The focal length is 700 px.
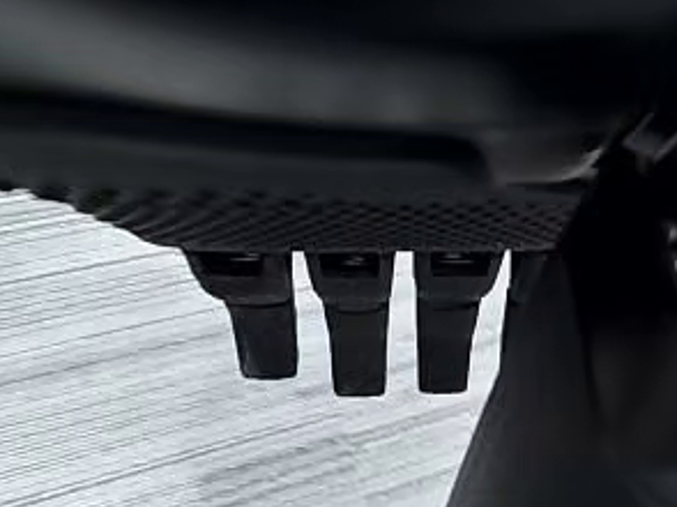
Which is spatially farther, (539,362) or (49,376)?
(49,376)

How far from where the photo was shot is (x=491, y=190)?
0.075 m

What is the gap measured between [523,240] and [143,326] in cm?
63.3

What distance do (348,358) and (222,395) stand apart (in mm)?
510

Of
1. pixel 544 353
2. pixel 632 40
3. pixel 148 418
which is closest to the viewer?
pixel 632 40

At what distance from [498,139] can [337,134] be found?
15 mm

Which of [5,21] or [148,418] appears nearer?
[5,21]

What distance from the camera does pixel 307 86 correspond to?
61mm

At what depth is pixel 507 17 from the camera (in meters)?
0.054

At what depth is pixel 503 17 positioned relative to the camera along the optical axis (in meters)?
0.054

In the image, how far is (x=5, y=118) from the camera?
6.6cm

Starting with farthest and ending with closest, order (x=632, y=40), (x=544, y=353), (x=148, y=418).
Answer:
(x=148, y=418), (x=544, y=353), (x=632, y=40)

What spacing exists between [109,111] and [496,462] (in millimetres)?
57

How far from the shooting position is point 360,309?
0.503 feet

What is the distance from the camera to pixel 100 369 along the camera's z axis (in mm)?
665

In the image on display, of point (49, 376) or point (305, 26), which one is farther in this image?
point (49, 376)

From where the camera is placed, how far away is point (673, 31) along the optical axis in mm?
53

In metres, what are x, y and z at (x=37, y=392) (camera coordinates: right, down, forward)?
(-0.264, 0.126, 0.653)

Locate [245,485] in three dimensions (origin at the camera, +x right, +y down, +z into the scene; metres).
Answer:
(-0.084, 0.210, 0.629)

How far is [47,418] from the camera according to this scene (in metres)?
0.645

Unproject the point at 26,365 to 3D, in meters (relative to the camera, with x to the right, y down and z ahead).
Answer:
(-0.277, 0.103, 0.664)

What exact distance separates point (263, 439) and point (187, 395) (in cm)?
8.1

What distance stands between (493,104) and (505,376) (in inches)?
1.46
